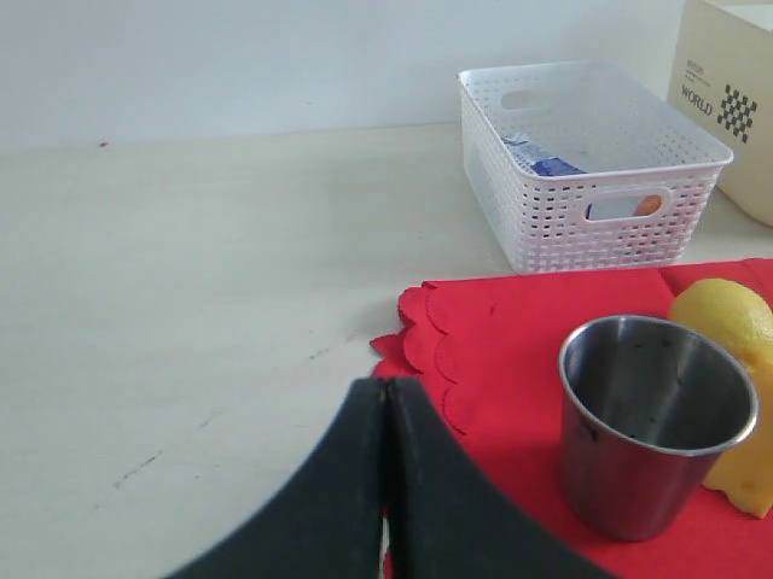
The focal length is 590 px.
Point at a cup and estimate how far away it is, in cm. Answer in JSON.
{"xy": [658, 398], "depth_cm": 29.0}
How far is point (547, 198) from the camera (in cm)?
38.9
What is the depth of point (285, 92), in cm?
63.9
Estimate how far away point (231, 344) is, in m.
0.395
